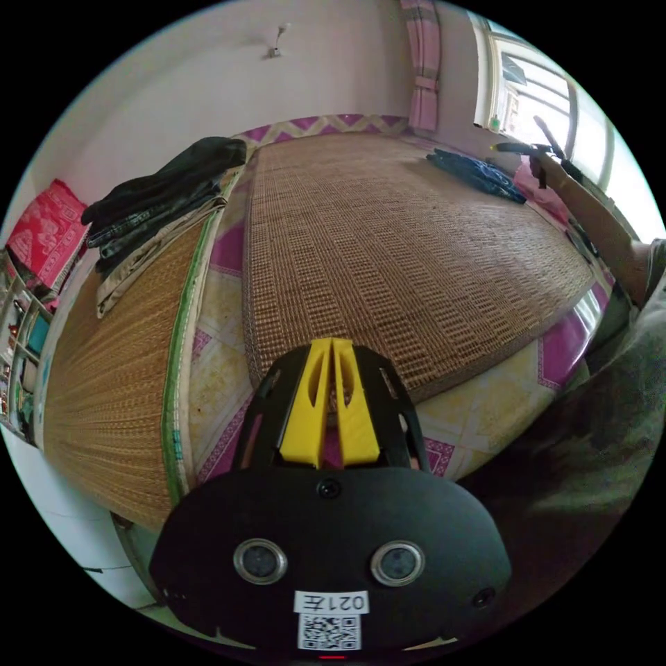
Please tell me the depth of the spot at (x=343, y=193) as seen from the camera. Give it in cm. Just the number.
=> 44.2
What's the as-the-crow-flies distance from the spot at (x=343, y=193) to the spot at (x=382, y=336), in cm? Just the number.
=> 44.0
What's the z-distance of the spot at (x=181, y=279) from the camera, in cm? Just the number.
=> 30.8
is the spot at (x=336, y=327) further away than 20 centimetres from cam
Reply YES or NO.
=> YES
